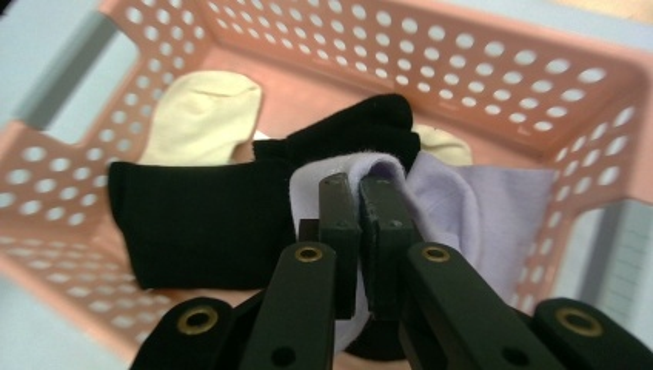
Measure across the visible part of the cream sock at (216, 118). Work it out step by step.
Physical span ≈ 7.8 cm
Opposite edges: (152, 117), (256, 119)
Apparent span = √((256 - 152)² + (119 - 117)²) = 104 px
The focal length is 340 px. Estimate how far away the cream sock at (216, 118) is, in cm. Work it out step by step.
Depth = focal length · physical span / apparent span = 340 · 7.8 / 104 = 25.5 cm
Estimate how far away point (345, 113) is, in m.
0.200
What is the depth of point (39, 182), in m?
0.202
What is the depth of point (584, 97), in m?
0.167
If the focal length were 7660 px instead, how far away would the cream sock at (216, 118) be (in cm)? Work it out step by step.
Depth = focal length · physical span / apparent span = 7660 · 7.8 / 104 = 574.5 cm
